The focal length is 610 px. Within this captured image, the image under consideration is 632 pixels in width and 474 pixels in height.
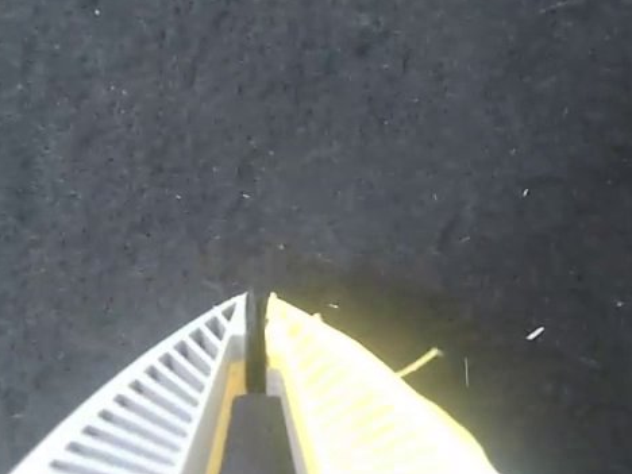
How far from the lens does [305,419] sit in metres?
0.096

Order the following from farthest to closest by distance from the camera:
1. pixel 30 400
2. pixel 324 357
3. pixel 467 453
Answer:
pixel 30 400 > pixel 324 357 > pixel 467 453

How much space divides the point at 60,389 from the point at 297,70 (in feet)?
0.301

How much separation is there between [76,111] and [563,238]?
0.390ft

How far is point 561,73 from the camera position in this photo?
0.148 m

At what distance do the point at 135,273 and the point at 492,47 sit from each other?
101 millimetres

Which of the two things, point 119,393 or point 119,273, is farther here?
point 119,273

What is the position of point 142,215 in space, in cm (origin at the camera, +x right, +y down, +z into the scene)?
(-4.1, -0.5, 14.4)

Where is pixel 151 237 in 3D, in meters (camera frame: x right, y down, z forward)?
(-0.038, 0.000, 0.143)

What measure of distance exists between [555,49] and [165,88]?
9.5cm

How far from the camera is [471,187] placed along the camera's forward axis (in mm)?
144

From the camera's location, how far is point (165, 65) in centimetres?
15.0

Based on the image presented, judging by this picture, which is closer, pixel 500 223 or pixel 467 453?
pixel 467 453

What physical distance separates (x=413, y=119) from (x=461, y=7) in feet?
0.103

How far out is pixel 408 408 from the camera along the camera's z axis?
0.094m

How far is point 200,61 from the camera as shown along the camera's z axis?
150 millimetres

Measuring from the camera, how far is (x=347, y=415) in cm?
9.5

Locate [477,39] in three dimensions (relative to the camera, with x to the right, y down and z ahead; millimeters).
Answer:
(39, -48, 149)

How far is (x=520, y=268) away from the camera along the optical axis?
141mm

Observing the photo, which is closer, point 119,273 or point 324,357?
point 324,357

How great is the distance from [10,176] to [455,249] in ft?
0.348

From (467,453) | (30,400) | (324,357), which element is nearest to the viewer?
(467,453)

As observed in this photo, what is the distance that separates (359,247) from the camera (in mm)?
142
